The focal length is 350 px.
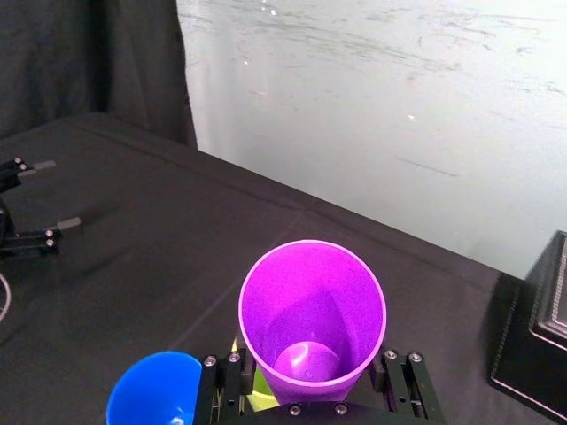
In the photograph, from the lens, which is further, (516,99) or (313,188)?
(313,188)

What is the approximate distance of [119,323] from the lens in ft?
1.16

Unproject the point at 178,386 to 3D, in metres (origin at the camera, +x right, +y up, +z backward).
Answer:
(-0.082, -0.127, -0.261)

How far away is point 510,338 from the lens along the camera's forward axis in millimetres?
298

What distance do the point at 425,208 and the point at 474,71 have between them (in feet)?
0.90

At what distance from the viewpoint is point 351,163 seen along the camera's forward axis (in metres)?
0.77

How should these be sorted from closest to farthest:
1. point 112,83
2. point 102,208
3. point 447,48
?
point 102,208
point 447,48
point 112,83

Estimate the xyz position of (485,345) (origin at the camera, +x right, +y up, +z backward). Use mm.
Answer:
(193, -124, -336)

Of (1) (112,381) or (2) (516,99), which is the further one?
(2) (516,99)

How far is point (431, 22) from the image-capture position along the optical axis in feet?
1.76

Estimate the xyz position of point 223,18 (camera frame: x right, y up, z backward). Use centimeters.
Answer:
(-14.0, 44.3, -76.7)

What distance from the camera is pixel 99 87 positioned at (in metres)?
0.76

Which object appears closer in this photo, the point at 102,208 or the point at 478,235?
the point at 102,208

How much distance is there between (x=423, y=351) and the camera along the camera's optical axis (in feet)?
1.09

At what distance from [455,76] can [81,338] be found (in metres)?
0.63

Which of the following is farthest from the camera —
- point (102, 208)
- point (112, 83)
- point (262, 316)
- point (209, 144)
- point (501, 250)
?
point (209, 144)

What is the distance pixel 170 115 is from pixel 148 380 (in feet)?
2.27

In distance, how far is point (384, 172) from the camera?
73.0cm

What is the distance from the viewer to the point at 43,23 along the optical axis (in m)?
0.63

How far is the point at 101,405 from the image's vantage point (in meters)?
0.29

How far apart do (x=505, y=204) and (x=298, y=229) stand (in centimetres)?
40.6

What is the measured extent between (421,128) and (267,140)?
390mm

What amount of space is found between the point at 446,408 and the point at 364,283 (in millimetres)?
210
